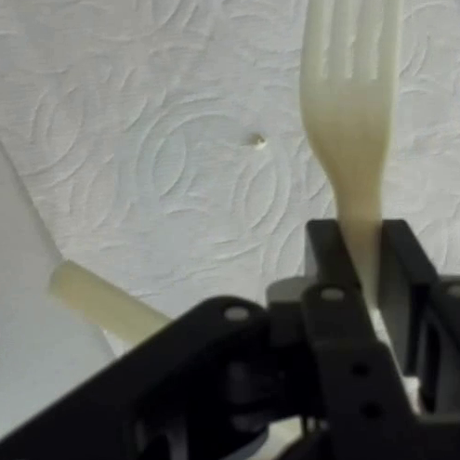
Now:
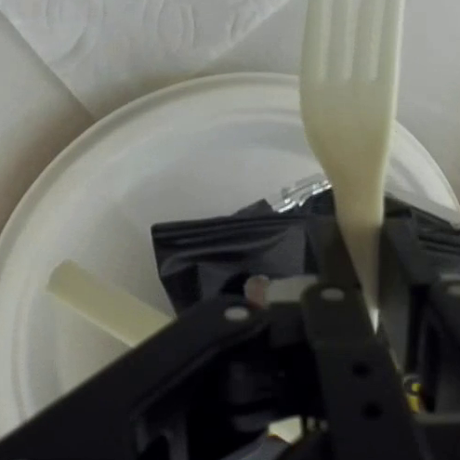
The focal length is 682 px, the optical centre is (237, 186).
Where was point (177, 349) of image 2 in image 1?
on the gripper
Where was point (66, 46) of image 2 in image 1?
hidden
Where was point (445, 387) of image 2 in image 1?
on the gripper
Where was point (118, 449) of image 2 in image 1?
on the gripper
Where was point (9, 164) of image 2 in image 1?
out of view
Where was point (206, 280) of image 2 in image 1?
out of view
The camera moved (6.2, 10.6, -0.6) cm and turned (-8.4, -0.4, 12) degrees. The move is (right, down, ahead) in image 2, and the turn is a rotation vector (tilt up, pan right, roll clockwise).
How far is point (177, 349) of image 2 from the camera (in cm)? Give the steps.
Same point in image 1: it moves with the camera, so can't triangulate
Depth ≈ 11.0 cm
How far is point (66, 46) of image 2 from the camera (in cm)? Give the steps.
Same point in image 1: hidden, so can't triangulate
Depth ≈ 26.6 cm
